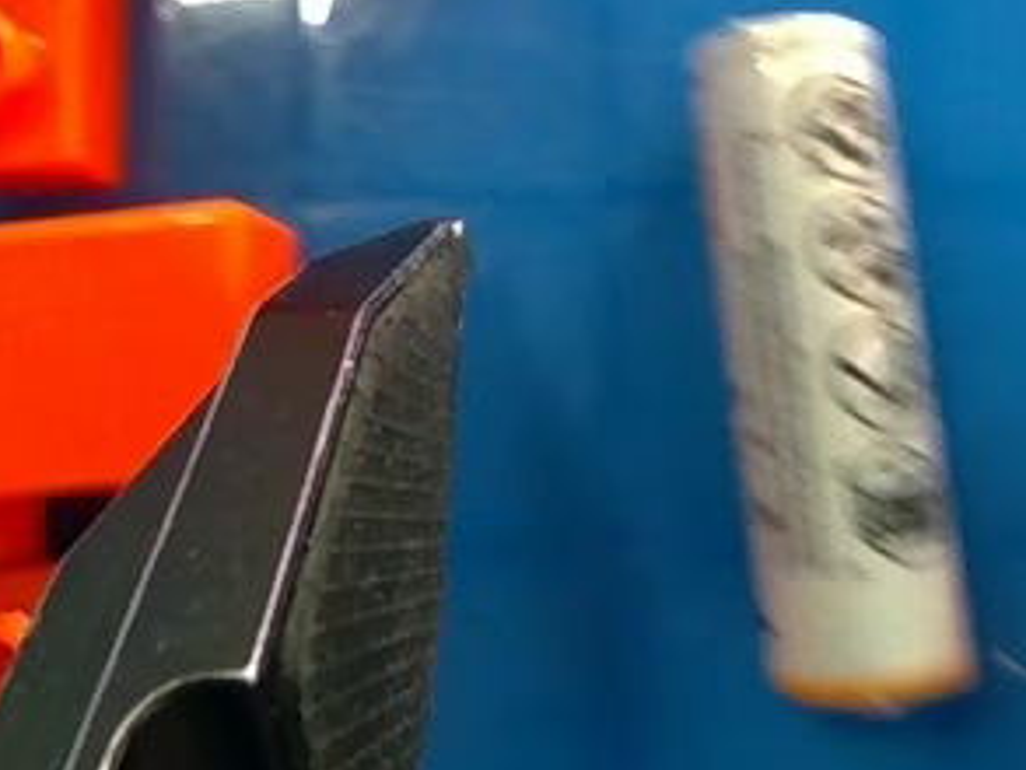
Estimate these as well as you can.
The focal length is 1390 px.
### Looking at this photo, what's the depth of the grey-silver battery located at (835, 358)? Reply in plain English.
Depth: 0.106 m.

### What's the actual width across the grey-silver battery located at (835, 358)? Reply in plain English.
0.016 m or so.

